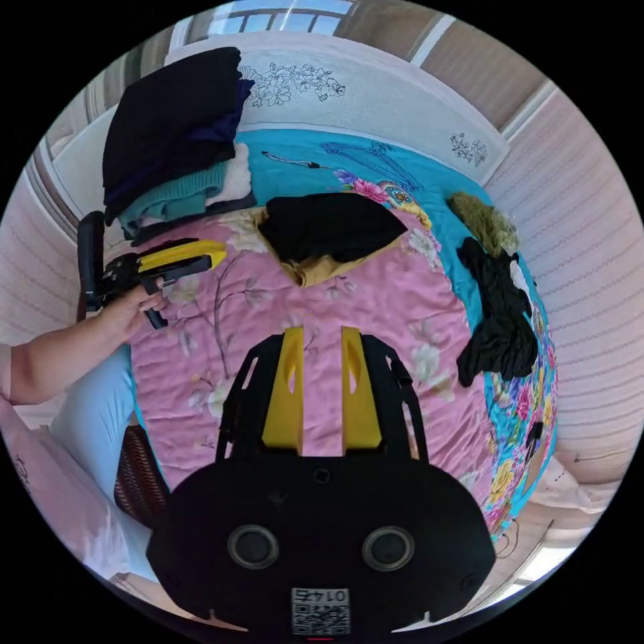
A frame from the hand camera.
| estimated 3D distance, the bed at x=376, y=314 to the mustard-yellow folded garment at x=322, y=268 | 16 cm. |
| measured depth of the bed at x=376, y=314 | 43 cm. |
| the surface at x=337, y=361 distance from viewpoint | 38 cm. |
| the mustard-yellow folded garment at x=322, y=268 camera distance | 40 cm. |
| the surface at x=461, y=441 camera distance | 39 cm. |
